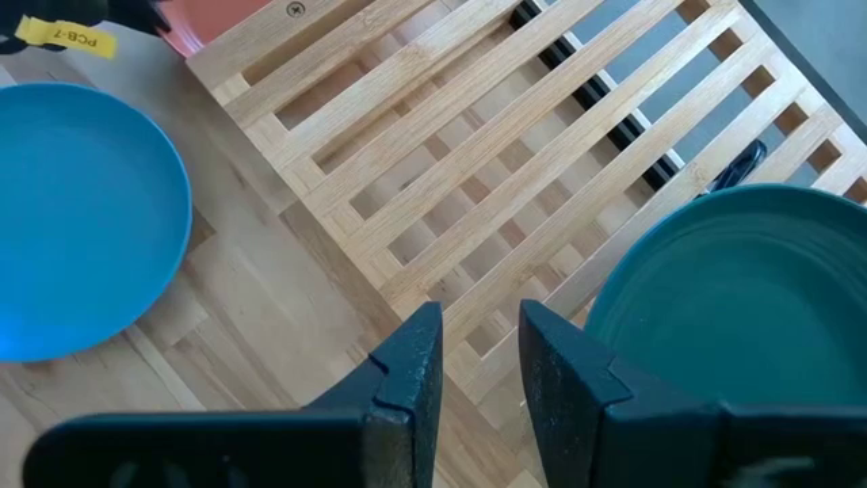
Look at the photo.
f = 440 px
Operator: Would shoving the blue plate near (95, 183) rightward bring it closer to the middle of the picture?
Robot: yes
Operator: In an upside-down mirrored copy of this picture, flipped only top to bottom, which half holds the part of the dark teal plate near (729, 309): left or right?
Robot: right
